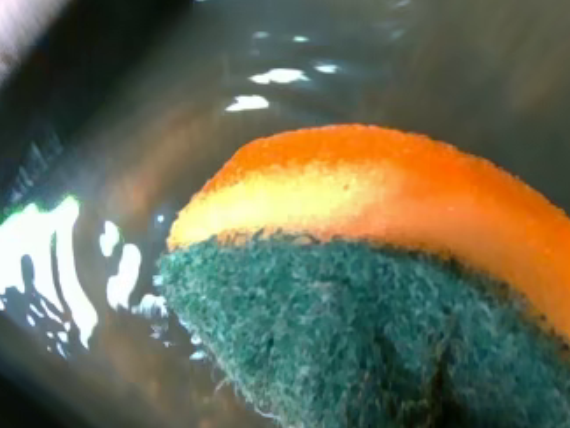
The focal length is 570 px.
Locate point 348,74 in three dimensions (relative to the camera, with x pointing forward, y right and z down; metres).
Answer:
(0.151, 0.017, -0.037)

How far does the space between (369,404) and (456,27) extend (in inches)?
4.32

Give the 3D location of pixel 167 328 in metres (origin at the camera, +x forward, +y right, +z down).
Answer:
(0.179, -0.034, 0.034)

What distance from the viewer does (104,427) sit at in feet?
0.62

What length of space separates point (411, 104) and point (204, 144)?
58 millimetres

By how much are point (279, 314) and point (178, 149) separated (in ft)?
0.34

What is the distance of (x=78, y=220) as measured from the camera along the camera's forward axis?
177 millimetres

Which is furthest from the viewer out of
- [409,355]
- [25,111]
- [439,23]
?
[25,111]

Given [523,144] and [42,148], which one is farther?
[42,148]

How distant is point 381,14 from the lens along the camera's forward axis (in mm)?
146

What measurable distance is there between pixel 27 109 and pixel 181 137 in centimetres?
4.2

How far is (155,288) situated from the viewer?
0.18m

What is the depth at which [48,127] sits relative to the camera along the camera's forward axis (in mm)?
172

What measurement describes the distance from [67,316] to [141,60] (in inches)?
3.14

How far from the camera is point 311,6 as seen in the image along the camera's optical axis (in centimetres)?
14.9

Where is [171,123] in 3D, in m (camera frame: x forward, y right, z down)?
(0.164, -0.031, -0.025)

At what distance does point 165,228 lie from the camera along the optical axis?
0.17 metres

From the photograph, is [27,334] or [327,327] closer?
[327,327]

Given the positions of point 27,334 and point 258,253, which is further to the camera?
point 27,334

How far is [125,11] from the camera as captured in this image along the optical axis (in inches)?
6.24

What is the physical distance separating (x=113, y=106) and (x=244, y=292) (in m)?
0.11

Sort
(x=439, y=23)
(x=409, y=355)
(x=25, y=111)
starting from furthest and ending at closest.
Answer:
(x=25, y=111) → (x=439, y=23) → (x=409, y=355)

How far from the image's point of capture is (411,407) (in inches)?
2.59
